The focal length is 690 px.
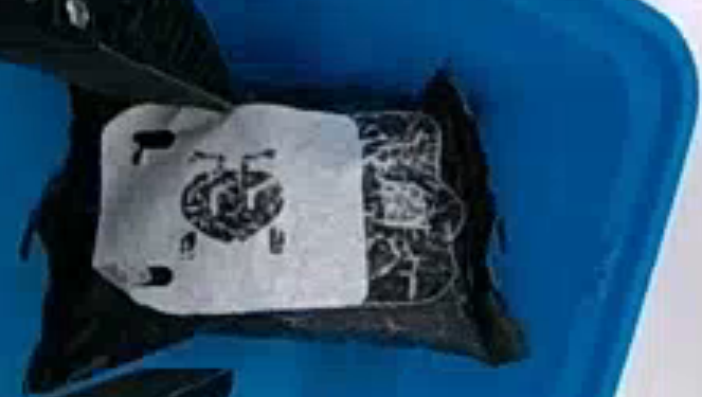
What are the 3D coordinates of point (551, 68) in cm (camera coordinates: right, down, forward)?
(5.7, -3.7, 19.3)

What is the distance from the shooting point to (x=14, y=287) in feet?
0.70

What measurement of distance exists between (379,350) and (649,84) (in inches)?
5.09

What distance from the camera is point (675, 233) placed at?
26.8 centimetres

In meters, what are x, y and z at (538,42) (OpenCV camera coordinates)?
(0.051, -0.042, 0.184)

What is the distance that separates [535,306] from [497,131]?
0.06 metres

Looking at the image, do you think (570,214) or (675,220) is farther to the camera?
(675,220)

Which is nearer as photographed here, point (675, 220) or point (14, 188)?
point (14, 188)

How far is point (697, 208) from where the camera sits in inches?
10.62

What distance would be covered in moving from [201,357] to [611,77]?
6.25 inches

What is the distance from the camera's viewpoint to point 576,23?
174mm

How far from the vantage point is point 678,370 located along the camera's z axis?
0.28 m

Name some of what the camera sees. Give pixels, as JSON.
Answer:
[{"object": "black packet", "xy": [405, 201]}]

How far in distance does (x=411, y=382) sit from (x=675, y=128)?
12.5cm

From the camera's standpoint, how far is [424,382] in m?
0.24

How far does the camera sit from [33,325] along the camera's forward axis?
21.5 cm

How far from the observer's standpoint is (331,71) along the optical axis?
8.72 inches
